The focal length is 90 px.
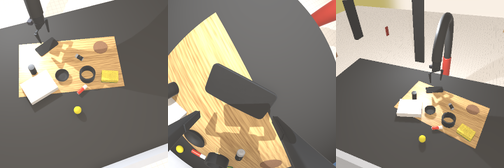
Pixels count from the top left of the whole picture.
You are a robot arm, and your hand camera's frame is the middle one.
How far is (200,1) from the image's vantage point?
0.130 m

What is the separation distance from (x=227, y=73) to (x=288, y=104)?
147 mm

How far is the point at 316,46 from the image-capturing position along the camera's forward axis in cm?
15.3

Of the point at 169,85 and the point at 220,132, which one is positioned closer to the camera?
the point at 169,85

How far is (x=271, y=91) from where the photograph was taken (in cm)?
18.6

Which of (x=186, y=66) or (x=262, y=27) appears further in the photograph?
(x=186, y=66)

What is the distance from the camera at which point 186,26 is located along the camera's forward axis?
0.149 m

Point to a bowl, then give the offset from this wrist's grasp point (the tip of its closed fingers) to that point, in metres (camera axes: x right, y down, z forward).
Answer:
(194, 138), offset (-0.183, 0.158, 0.142)

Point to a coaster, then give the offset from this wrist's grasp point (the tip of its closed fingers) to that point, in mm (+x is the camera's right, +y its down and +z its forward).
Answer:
(271, 164), offset (106, 282, 166)

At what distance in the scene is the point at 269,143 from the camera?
0.231 metres

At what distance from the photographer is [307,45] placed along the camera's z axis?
0.508 feet

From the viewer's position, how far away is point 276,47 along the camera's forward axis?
161mm

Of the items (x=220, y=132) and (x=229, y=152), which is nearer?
(x=220, y=132)

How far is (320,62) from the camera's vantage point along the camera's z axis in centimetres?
16.2

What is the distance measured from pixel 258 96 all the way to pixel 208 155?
0.328 m

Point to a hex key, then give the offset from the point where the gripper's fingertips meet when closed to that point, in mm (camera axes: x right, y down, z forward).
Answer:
(216, 151), offset (-107, 210, 154)

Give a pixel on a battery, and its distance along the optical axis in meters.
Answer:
(239, 155), 0.222 meters

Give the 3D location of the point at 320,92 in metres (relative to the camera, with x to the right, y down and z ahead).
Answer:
(0.168, 0.021, 0.182)

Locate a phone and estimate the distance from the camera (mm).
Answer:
[239, 92], 179 mm

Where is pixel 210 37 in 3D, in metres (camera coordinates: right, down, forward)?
(-0.083, -0.096, 0.158)

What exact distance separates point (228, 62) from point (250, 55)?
0.044 meters

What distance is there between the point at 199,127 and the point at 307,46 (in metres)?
0.352
